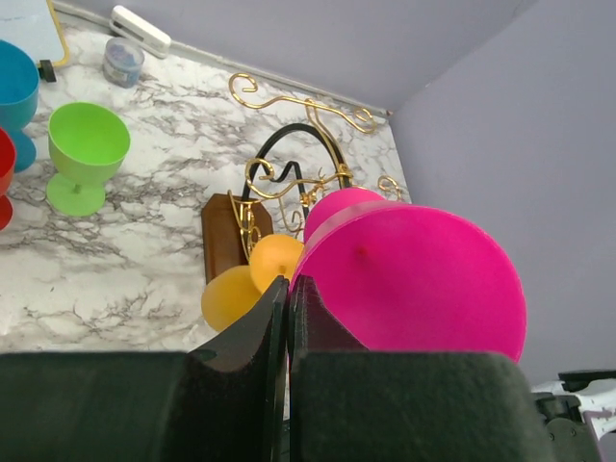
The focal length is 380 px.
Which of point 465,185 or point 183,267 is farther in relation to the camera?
point 465,185

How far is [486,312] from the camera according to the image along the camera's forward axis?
0.476 ft

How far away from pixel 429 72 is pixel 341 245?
991mm

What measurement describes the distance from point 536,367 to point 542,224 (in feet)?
1.029

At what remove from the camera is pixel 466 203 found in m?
0.964

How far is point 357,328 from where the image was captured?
0.177 meters

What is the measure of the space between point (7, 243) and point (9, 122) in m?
0.165

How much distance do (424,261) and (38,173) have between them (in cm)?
58.0

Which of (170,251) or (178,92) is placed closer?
(170,251)

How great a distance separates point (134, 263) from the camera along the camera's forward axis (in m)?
0.569

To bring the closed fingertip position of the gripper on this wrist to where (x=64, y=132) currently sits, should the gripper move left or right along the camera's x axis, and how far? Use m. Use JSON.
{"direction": "left", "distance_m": 0.277}

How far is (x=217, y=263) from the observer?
0.633 m

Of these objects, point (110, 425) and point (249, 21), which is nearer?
point (110, 425)

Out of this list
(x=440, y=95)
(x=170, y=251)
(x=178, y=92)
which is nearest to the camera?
(x=170, y=251)

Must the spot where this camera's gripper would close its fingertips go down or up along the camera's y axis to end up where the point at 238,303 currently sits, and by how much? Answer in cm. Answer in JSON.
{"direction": "down", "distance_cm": 6.0}

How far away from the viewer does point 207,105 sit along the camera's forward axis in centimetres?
74.8

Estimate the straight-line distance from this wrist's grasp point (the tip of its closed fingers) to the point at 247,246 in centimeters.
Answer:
52.3

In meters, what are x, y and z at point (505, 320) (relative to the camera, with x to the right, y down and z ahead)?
(0.070, 0.031, 0.136)

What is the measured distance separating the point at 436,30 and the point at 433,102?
218 millimetres

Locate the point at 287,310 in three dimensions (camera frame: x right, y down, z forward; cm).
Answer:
(-0.7, 2.2, 11.4)

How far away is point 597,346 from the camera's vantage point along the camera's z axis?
73.4 centimetres

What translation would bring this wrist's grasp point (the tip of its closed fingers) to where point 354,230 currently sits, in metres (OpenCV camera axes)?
(0.027, -0.021, 0.027)

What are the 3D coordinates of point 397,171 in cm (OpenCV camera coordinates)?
(24.3, -18.1, 106.1)

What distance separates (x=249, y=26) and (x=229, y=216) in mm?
403

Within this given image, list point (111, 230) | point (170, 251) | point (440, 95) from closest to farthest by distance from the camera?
point (111, 230) → point (170, 251) → point (440, 95)

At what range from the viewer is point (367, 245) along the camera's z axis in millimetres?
182

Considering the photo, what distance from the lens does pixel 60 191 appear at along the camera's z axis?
539mm
